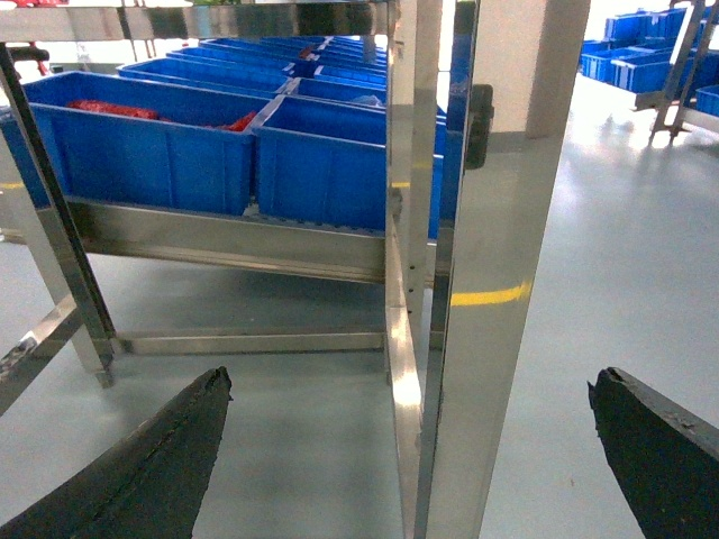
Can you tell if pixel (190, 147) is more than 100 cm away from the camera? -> no
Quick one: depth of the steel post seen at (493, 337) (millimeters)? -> 206 mm
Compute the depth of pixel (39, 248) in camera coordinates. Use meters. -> 0.739 m
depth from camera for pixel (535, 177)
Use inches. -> 6.6 in
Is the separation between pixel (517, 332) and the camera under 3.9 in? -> no
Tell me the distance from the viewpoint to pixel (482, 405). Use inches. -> 9.0 in
